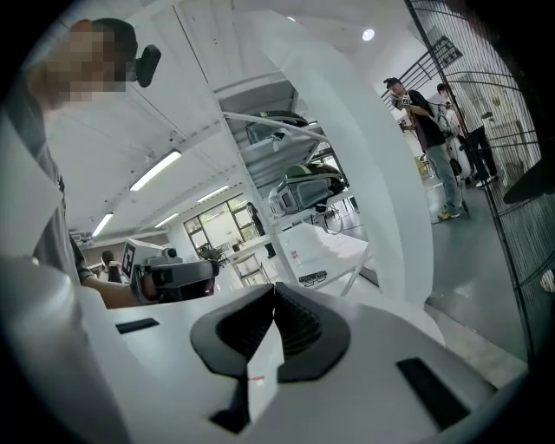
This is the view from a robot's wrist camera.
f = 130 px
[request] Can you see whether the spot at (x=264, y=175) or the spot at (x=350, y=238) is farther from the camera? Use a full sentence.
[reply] Of the spot at (x=264, y=175) and the spot at (x=350, y=238), the more distant from the viewpoint is the spot at (x=264, y=175).
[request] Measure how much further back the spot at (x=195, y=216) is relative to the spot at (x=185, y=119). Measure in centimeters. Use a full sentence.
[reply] The additional distance from the camera to the spot at (x=195, y=216), beyond the spot at (x=185, y=119), is 299 centimeters.
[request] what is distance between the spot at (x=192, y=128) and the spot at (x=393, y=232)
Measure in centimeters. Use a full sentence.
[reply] The segment joining the spot at (x=192, y=128) and the spot at (x=393, y=232) has a length of 277 centimeters.
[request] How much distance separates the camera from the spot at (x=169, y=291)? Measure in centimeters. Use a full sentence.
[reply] The spot at (x=169, y=291) sits 16 centimeters from the camera.
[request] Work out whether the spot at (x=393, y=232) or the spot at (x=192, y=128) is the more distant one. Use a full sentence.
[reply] Measured from the camera, the farther of the spot at (x=393, y=232) and the spot at (x=192, y=128) is the spot at (x=192, y=128).
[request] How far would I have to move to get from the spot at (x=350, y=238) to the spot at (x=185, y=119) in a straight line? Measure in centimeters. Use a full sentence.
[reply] The Euclidean distance from the spot at (x=350, y=238) to the spot at (x=185, y=119) measures 267 centimeters.
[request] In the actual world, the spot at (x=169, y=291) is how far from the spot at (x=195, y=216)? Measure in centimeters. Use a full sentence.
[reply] A straight line from the spot at (x=169, y=291) to the spot at (x=195, y=216) would be 518 centimeters long.
